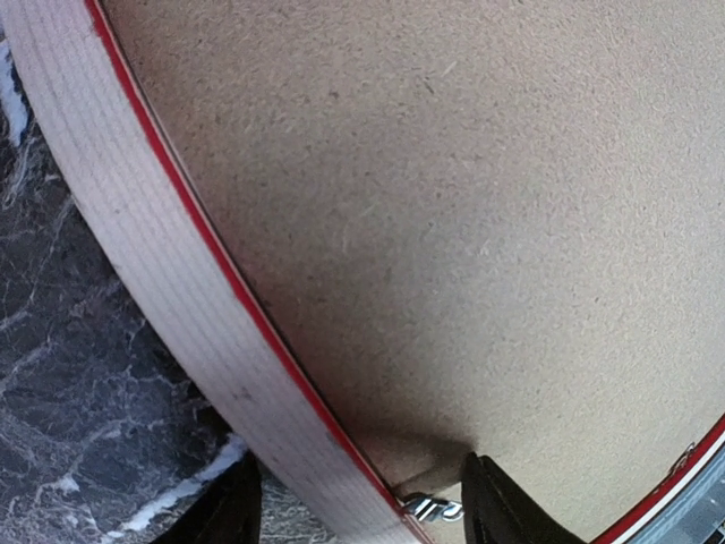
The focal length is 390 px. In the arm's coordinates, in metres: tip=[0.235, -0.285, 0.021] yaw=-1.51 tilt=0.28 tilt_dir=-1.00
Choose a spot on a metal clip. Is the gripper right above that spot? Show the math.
Metal clip: at (428, 509)
Going straight down, the gripper lands at: (361, 479)
Offset right in the picture ≈ 0.019 m
Offset up in the picture ≈ -0.015 m
Picture right, in the arm's axes = (cos(yaw), sin(yaw)) = (cos(-1.51), sin(-1.51)) = (0.061, -0.998)
Picture up, in the arm's axes = (-sin(yaw), cos(yaw)) = (0.998, 0.061)
Move = offset right × picture right + offset up × picture up = 0.019 × (0.061, -0.998) + (-0.015) × (0.998, 0.061) = (-0.014, -0.020) m
Goal = tip + move = (0.235, -0.285) + (-0.014, -0.020) = (0.221, -0.305) m
Distance to move = √((-0.014)² + (-0.020)²) = 0.024 m
Lined up (within 0.02 m)? 0.024 ≥ 0.02, so no
